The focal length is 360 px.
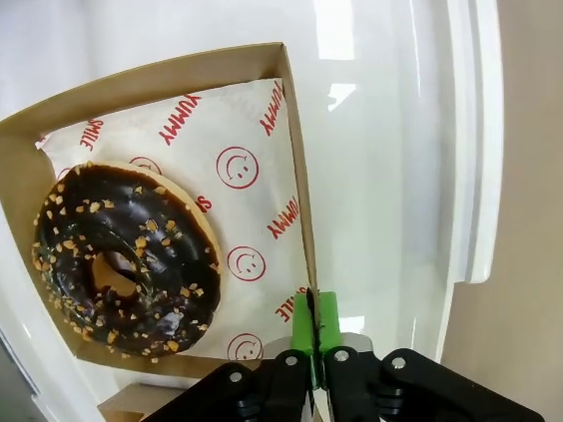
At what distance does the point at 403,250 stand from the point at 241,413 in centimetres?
10.0

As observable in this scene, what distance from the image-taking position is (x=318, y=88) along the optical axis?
13.5 cm

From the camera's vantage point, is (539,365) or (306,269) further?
(539,365)

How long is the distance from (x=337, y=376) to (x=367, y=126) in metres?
0.09

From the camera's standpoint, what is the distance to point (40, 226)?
0.14 metres

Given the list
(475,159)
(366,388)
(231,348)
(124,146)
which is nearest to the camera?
(366,388)

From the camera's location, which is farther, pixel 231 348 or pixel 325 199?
pixel 231 348

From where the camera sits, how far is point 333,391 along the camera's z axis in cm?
9.2

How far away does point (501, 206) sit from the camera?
15.1cm

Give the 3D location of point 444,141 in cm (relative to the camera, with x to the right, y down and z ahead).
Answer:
(6.6, -2.8, 13.5)

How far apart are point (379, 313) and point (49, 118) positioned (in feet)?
0.60

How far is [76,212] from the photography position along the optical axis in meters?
0.13

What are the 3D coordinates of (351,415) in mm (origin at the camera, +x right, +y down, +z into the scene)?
(18, 52, 81)

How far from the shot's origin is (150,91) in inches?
5.24

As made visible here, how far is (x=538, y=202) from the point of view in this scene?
148mm

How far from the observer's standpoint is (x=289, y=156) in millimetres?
145

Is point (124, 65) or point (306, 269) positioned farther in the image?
point (306, 269)

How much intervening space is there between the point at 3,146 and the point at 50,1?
0.07 m

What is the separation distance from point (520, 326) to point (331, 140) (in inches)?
6.37

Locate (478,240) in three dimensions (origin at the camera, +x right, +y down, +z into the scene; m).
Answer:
(0.079, 0.012, 0.131)

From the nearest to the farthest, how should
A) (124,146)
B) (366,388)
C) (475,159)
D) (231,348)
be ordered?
1. (366,388)
2. (475,159)
3. (124,146)
4. (231,348)

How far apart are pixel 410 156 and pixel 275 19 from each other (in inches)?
3.04

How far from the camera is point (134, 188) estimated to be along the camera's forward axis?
13.3cm
